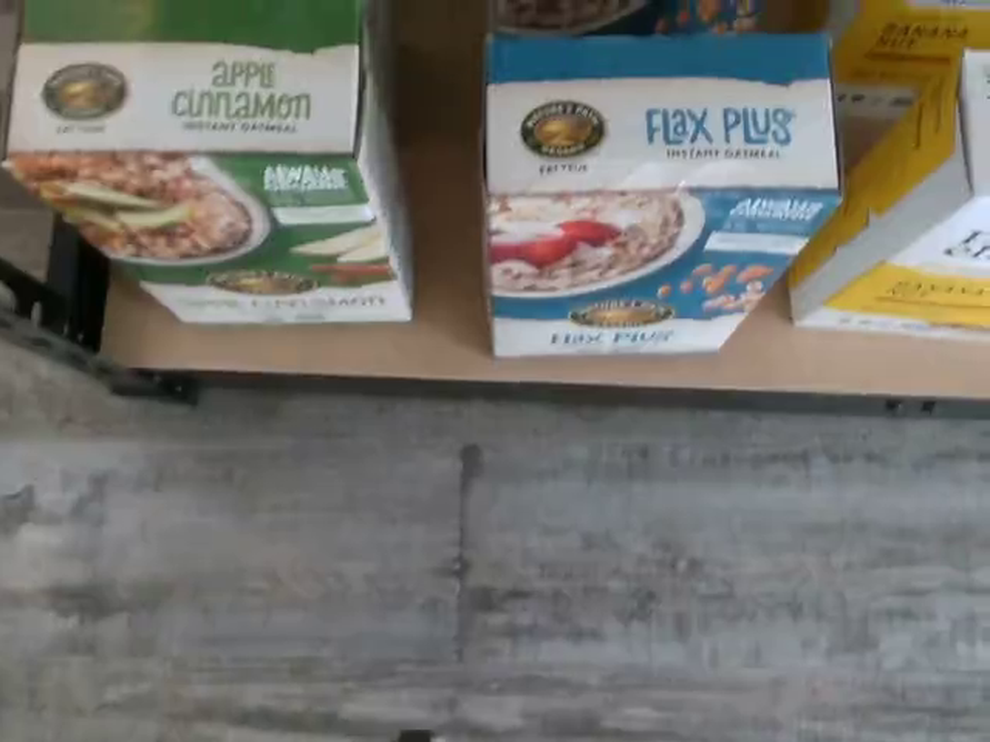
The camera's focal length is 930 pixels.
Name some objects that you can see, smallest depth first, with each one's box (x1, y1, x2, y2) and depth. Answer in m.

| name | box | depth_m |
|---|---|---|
| blue oatmeal box | [486, 34, 840, 357] | 0.326 |
| green oatmeal box | [5, 0, 411, 323] | 0.327 |
| yellow oatmeal box | [790, 51, 990, 339] | 0.384 |
| yellow oatmeal box | [829, 0, 990, 167] | 0.471 |

